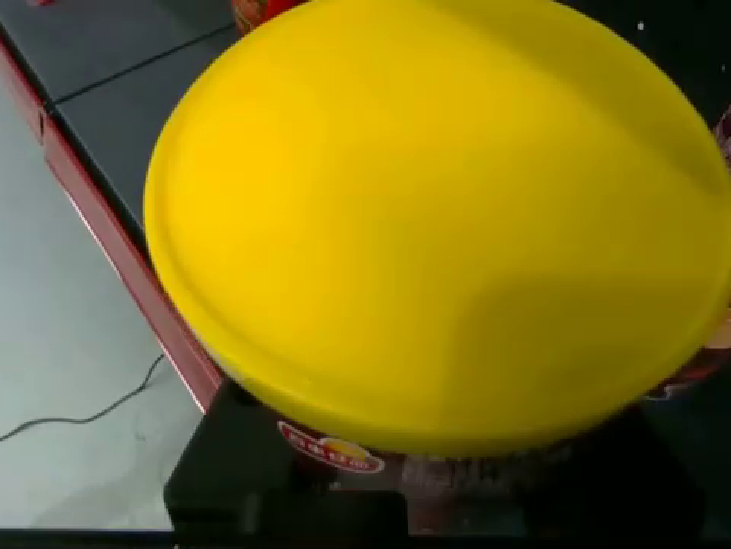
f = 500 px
Between the surface at [111, 504] and the surface at [92, 287], the object deeper in the scene is the surface at [92, 287].
The surface at [133, 391] sits deeper in the scene than the surface at [104, 162], by 0.83 m.
The range from the camera to the surface at [142, 382] is 1.21 m.
The surface at [22, 292] has a depth from the camera of 1.31 m.
Measured point to point, the surface at [92, 287] and the surface at [104, 162] are 1.11 m apart.
